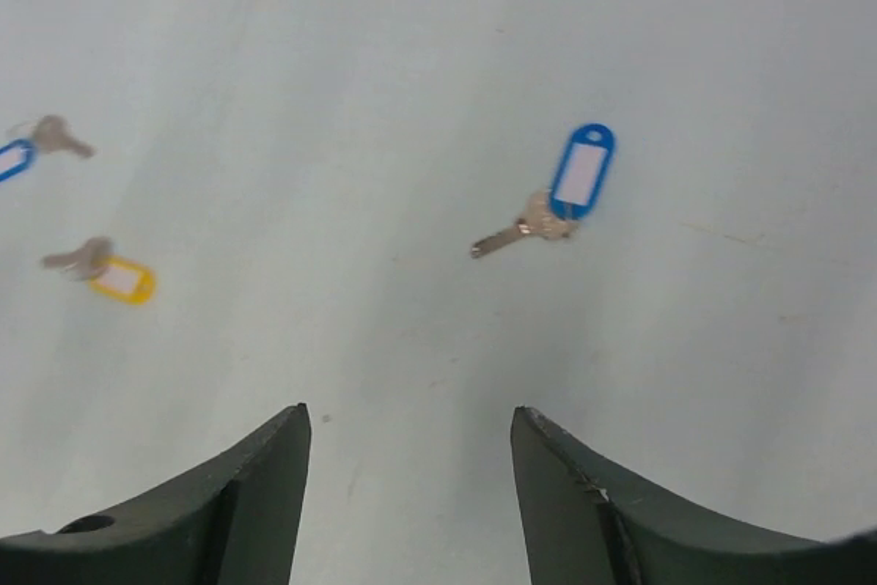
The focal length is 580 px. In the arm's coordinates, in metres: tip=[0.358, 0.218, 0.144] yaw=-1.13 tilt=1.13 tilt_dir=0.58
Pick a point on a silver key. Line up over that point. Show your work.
Silver key: at (536, 220)
Spot straight below the gripper: (491, 447)
Error right in the picture ≈ 0.026 m
Error up in the picture ≈ 0.105 m
Picture right, in the arm's axes = (cos(yaw), sin(yaw)) = (cos(-1.13), sin(-1.13)) = (0.427, -0.904)
Picture up, in the arm's axes = (-sin(yaw), cos(yaw)) = (0.904, 0.427)
Move = error right × picture right + error up × picture up = 0.026 × (0.427, -0.904) + 0.105 × (0.904, 0.427) = (0.106, 0.021) m
New position = tip + move = (0.358, 0.218) + (0.106, 0.021) = (0.464, 0.239) m
Length of the move = √(0.106² + 0.021²) = 0.108 m
Lined up already (within 0.02 m)? 0.108 ≥ 0.02, so no
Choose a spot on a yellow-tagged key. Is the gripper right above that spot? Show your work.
Yellow-tagged key: at (125, 282)
Spot straight below the gripper: (491, 447)
Error right in the picture ≈ -0.211 m
Error up in the picture ≈ 0.101 m
Picture right, in the arm's axes = (cos(yaw), sin(yaw)) = (cos(-1.13), sin(-1.13)) = (0.427, -0.904)
Picture up, in the arm's axes = (-sin(yaw), cos(yaw)) = (0.904, 0.427)
Move = error right × picture right + error up × picture up = -0.211 × (0.427, -0.904) + 0.101 × (0.904, 0.427) = (0.001, 0.234) m
New position = tip + move = (0.358, 0.218) + (0.001, 0.234) = (0.359, 0.452) m
Length of the move = √(0.001² + 0.234²) = 0.234 m
Lined up (within 0.02 m)? 0.234 ≥ 0.02, so no
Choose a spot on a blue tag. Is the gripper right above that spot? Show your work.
Blue tag: at (591, 145)
Spot straight below the gripper: (491, 447)
Error right in the picture ≈ 0.054 m
Error up in the picture ≈ 0.138 m
Picture right, in the arm's axes = (cos(yaw), sin(yaw)) = (cos(-1.13), sin(-1.13)) = (0.427, -0.904)
Picture up, in the arm's axes = (-sin(yaw), cos(yaw)) = (0.904, 0.427)
Move = error right × picture right + error up × picture up = 0.054 × (0.427, -0.904) + 0.138 × (0.904, 0.427) = (0.148, 0.010) m
New position = tip + move = (0.358, 0.218) + (0.148, 0.010) = (0.506, 0.228) m
Length of the move = √(0.148² + 0.010²) = 0.148 m
Lined up (within 0.02 m)? 0.148 ≥ 0.02, so no
